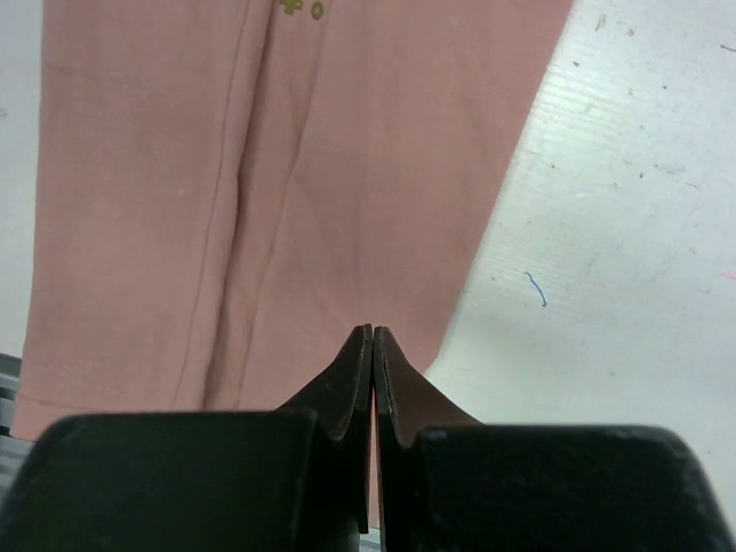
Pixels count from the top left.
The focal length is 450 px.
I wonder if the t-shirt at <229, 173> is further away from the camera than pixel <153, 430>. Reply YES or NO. YES
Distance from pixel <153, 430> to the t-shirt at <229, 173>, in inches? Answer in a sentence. The distance of the t-shirt at <229, 173> from pixel <153, 430> is about 8.7 inches.
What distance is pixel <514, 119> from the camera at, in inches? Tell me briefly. The range from the camera to pixel <514, 119> is 8.8 inches.
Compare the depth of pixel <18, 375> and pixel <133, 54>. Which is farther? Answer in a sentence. In this photo, of pixel <18, 375> and pixel <133, 54>, the more distant one is pixel <18, 375>.
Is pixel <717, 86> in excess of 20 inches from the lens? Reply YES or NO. NO
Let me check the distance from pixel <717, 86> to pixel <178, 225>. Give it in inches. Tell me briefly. The distance separating pixel <717, 86> and pixel <178, 225> is roughly 11.1 inches.
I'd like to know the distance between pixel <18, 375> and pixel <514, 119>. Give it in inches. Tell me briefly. Pixel <18, 375> and pixel <514, 119> sit about 13.1 inches from each other.
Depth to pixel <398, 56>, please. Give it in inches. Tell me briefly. The scene depth at pixel <398, 56> is 8.5 inches.
